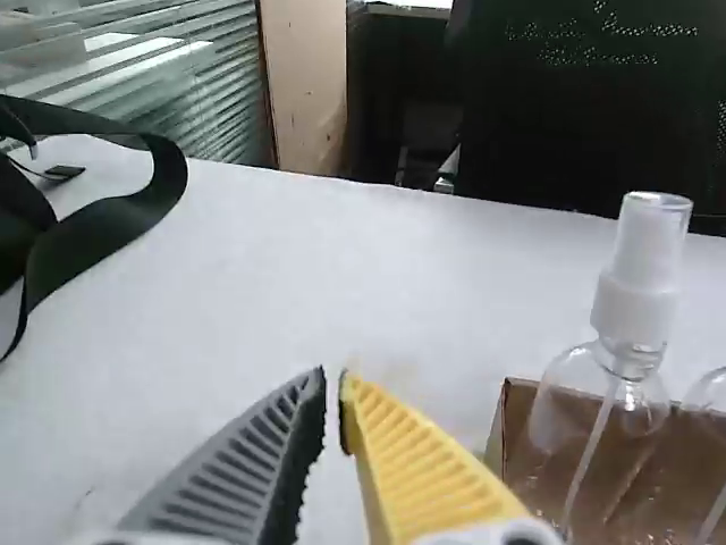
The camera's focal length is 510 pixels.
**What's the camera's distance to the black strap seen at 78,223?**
The depth is 32.8 cm.

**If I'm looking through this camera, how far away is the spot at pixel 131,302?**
Approximately 30.3 cm.

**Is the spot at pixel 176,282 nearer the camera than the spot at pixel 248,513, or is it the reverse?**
It looks like the spot at pixel 248,513 is nearer.

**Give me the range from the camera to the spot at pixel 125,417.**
I'd say 25.0 cm.

